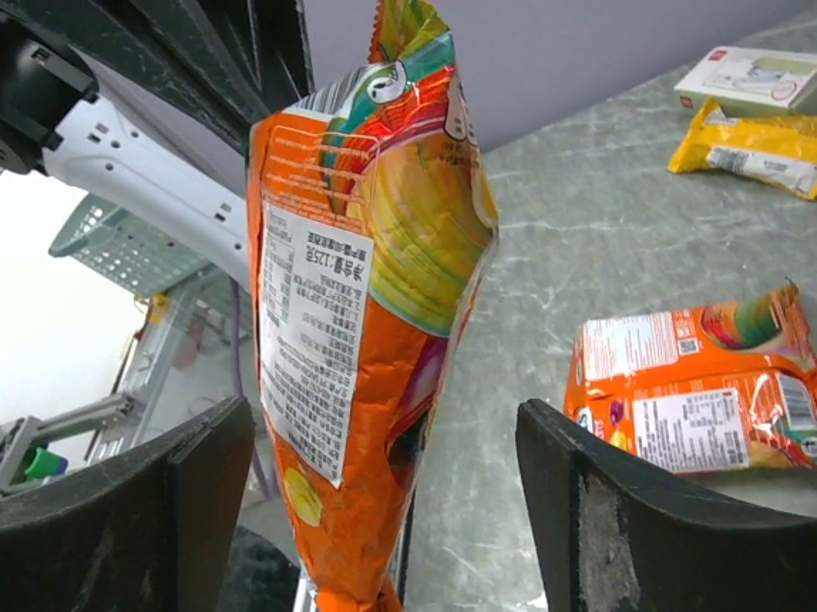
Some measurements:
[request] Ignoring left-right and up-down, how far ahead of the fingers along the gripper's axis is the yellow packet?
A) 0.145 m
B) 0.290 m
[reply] B)
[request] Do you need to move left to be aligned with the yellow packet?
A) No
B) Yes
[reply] A)
